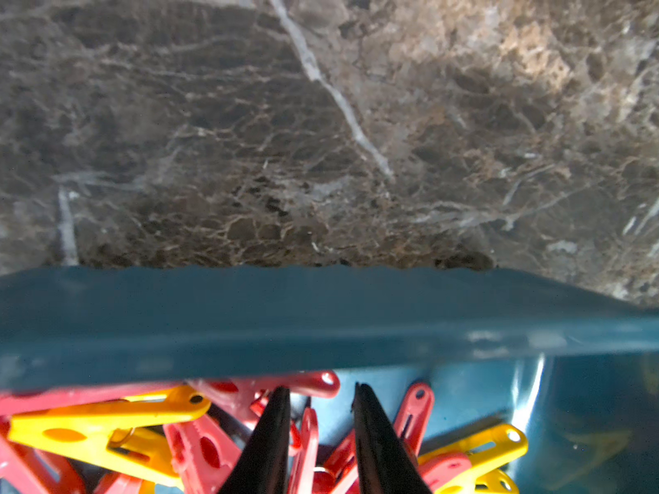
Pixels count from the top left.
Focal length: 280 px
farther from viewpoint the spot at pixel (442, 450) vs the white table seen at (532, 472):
White table not found
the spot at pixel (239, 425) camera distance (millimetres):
106
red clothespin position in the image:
(309, 431)
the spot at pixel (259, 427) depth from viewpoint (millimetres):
75
